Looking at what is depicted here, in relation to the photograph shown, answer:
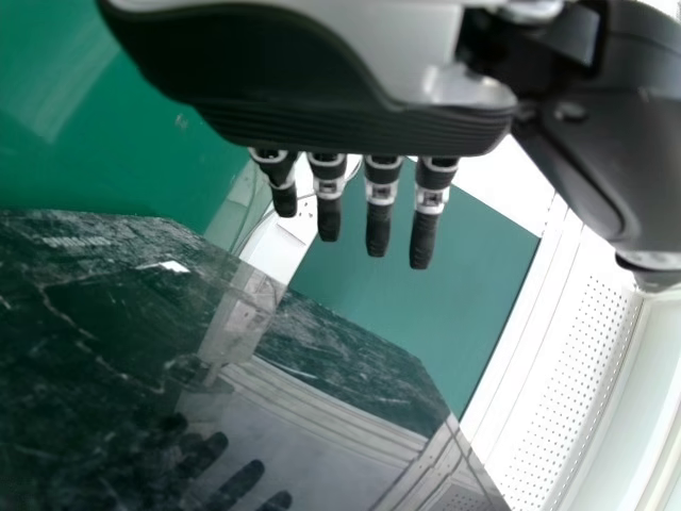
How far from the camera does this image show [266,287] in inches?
12.95

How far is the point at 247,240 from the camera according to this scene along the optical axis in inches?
33.12

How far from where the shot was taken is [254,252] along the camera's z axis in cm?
87.7
